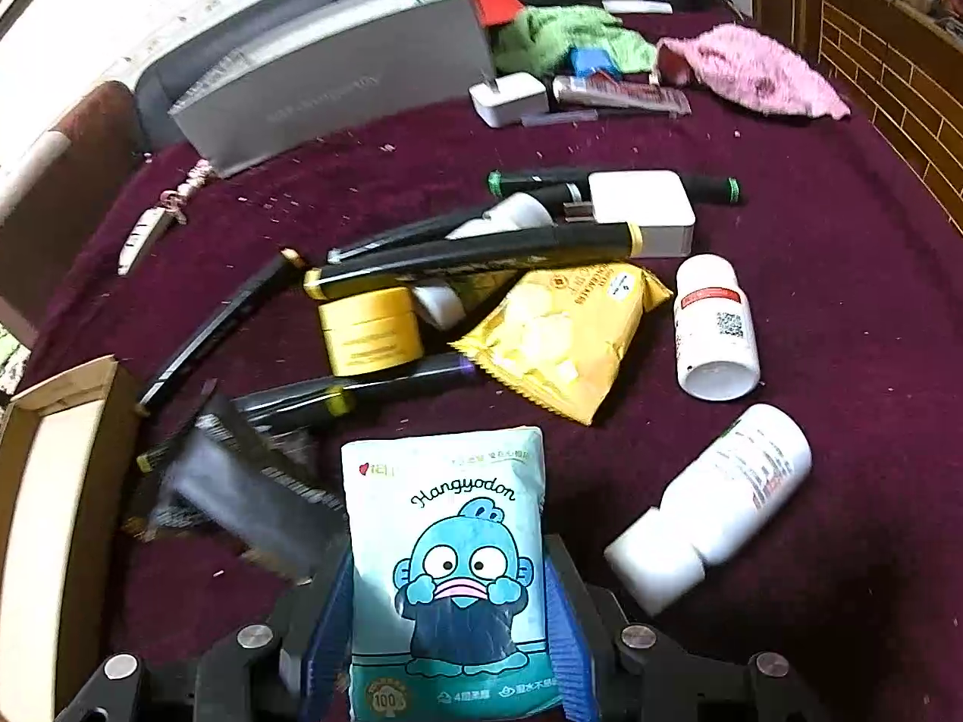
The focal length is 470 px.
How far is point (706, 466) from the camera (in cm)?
13.7
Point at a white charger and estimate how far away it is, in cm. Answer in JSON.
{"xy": [515, 95], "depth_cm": 27.0}
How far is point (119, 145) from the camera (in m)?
1.139
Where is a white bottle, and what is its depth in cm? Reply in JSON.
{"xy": [738, 482], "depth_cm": 13.0}
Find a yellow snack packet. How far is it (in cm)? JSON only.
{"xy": [557, 338], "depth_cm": 18.1}
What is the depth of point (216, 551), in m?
0.214
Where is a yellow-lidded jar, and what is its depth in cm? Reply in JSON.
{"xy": [372, 331], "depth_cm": 19.8}
